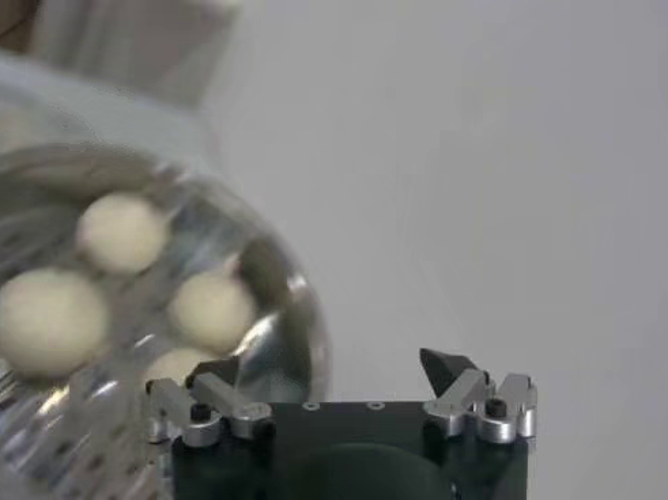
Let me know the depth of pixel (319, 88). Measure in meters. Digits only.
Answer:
0.687
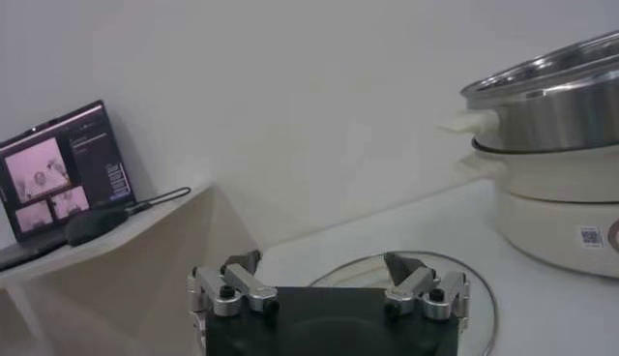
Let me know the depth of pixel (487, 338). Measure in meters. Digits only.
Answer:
0.323
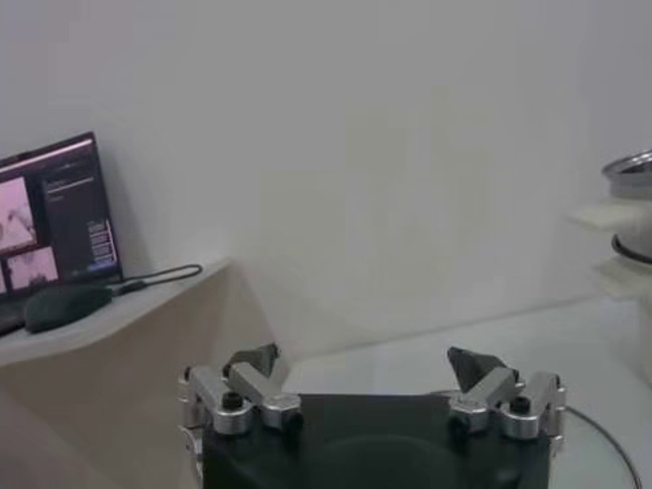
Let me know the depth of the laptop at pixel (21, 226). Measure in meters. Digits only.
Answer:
0.784
